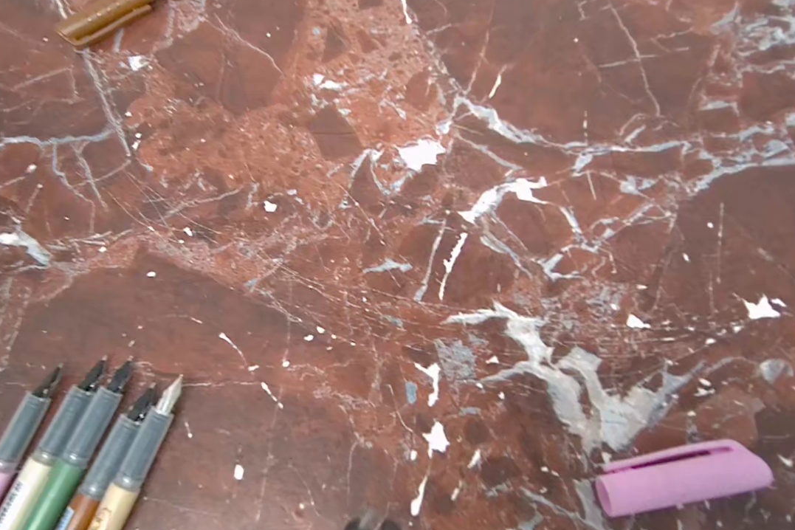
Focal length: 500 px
approx. length of the pink pen cap located at (x=696, y=472)	6.0 cm.
viewer distance to the pink pen cap located at (x=696, y=472)	18.0 cm.
